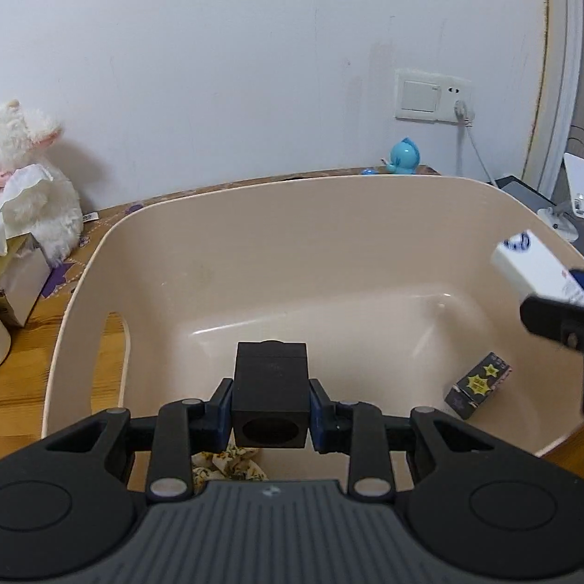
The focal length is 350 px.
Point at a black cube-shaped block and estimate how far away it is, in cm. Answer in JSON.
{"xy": [270, 386], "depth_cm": 13.5}
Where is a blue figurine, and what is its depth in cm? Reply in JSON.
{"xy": [402, 155], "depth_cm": 46.0}
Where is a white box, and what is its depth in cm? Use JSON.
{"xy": [536, 269], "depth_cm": 12.2}
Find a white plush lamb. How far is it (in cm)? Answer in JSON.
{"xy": [20, 176], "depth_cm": 30.9}
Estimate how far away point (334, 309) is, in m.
0.29
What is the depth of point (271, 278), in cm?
27.3
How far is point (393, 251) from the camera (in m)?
0.27
